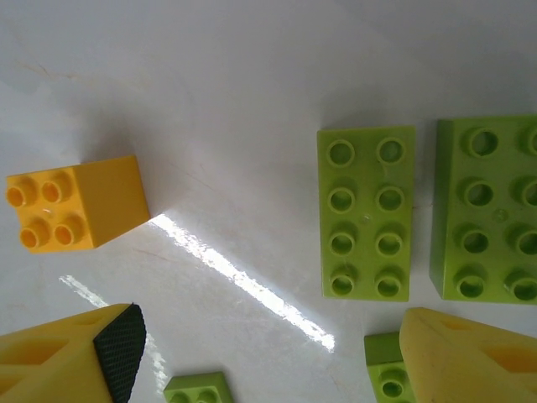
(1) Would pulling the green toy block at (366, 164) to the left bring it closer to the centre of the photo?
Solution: Yes.
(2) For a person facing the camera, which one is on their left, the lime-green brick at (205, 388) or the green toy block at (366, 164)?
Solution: The green toy block.
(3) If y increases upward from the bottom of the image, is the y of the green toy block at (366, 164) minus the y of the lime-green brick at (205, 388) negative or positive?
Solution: Positive.
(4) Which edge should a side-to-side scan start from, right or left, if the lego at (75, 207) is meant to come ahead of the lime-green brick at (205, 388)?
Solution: Left.
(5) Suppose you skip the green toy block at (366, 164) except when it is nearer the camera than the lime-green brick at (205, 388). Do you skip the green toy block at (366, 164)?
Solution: No.
